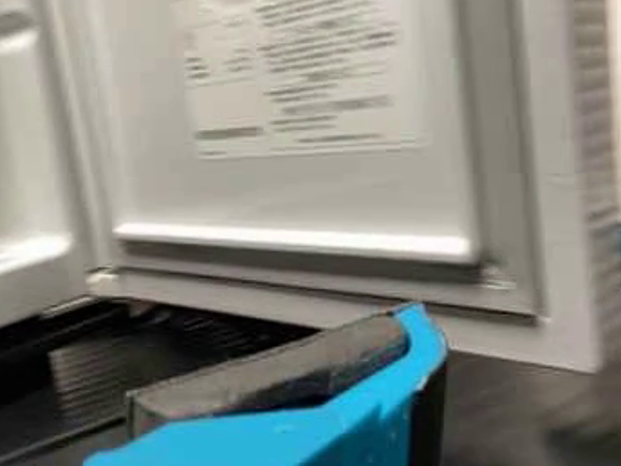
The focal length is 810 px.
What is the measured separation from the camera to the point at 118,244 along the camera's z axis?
488 mm

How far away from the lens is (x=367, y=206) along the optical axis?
1.109 feet

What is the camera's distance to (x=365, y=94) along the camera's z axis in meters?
0.324

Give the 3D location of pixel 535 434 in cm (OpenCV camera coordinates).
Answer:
(9.1, 8.1, 32.9)

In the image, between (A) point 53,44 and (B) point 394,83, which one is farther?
(A) point 53,44

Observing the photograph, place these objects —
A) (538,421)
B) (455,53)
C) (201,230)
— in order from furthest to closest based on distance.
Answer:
(201,230), (538,421), (455,53)

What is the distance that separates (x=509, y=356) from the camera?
0.998 ft

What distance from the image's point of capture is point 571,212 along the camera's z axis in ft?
0.893

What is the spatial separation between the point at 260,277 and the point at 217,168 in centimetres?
5.9

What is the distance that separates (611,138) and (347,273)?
12.4 cm

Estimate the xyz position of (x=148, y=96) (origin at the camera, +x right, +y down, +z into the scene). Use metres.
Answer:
(-0.086, -0.073, 0.434)

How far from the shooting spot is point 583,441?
1.046ft

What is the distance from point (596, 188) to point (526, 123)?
32 millimetres

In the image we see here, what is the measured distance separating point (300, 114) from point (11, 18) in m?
0.229

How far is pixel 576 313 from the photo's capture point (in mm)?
280

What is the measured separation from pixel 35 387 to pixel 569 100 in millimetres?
353

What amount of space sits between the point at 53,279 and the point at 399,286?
0.254m

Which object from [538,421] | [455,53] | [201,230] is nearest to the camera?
[455,53]

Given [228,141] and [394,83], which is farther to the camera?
[228,141]

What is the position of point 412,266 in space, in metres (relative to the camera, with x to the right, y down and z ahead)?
(0.041, 0.013, 0.325)

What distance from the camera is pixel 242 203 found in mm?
398

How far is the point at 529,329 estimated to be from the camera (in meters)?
0.294
